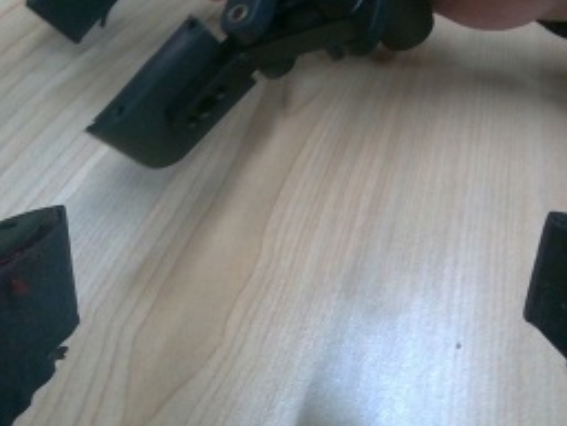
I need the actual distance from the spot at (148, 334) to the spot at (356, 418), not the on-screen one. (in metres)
0.062 m.

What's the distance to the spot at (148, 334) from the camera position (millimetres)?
133 mm.

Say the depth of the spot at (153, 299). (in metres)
0.139 m.

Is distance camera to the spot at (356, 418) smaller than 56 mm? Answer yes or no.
No.

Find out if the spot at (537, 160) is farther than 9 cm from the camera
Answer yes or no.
Yes.

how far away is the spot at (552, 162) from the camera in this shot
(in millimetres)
216 mm.

